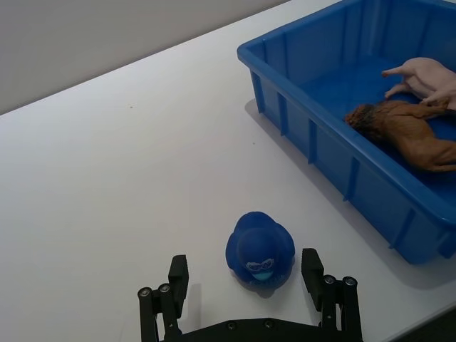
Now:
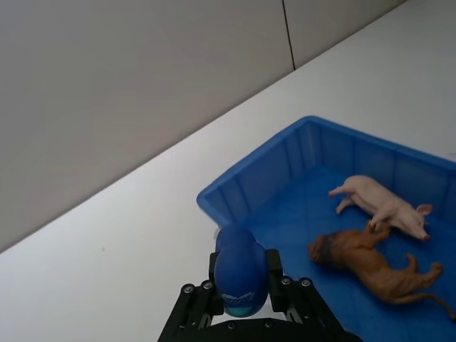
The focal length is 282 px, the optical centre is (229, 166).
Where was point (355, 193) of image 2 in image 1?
[413, 75]
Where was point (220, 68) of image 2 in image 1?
out of view
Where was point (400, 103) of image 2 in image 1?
out of view
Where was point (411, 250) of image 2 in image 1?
out of view
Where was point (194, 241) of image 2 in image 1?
[224, 108]
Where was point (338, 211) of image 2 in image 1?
[386, 96]
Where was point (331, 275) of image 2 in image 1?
hidden
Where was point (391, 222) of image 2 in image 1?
[449, 105]
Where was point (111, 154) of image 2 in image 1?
[153, 22]
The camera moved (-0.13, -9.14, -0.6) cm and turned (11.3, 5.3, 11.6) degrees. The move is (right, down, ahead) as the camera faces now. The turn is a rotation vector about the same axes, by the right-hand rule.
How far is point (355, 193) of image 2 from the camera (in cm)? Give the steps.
Match in image 1: (413, 75)
Lens distortion: small
With the camera's turn undone = (413, 75) rotated by (-11.3, -5.3, -11.6) degrees = (356, 107)
Shift in y = 107 − 193 = -86 px
Pixels from centre = 107 − 166 = -59 px
Depth = (focal length × move down − pixels from centre × move ahead) ÷ shift = (282 × (-9.14) − (-59) × (-0.6)) ÷ (-86) = (-2577.48 − 35.4) ÷ (-86) = -2612.88 ÷ (-86) = 30.4 cm
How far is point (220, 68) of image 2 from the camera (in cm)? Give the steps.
Match in image 1: out of view, so can't triangulate
Estimated depth ≈ 53.6 cm
